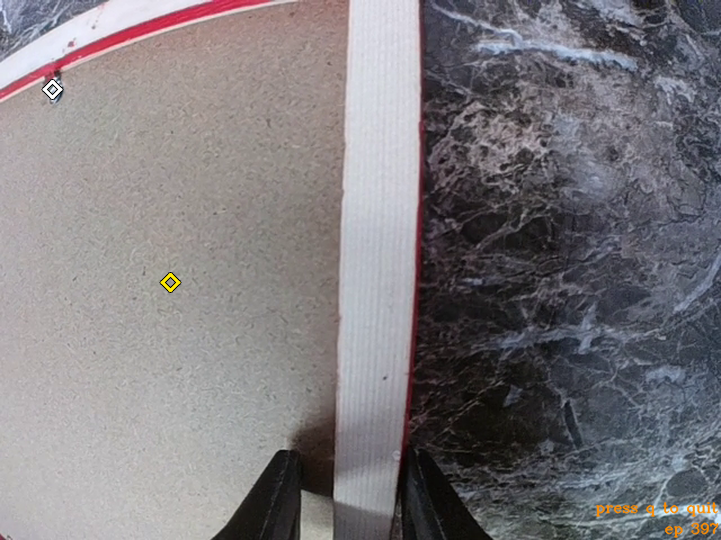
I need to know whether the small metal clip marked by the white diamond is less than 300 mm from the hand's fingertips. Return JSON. {"answer": true}
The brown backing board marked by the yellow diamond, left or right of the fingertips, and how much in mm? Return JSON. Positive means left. {"left_mm": 54}
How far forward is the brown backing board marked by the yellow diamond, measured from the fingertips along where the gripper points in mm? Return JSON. {"answer_mm": 33}
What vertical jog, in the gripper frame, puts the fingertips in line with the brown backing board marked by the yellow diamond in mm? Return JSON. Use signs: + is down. {"down_mm": -38}
